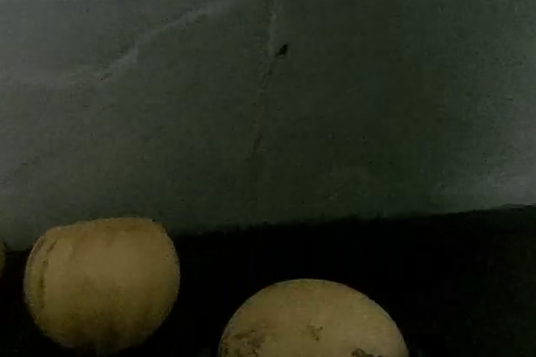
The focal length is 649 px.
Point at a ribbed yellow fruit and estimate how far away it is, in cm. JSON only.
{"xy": [102, 285], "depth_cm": 16.9}
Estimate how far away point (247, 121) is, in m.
0.200
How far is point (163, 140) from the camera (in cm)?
19.7
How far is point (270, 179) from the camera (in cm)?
22.1
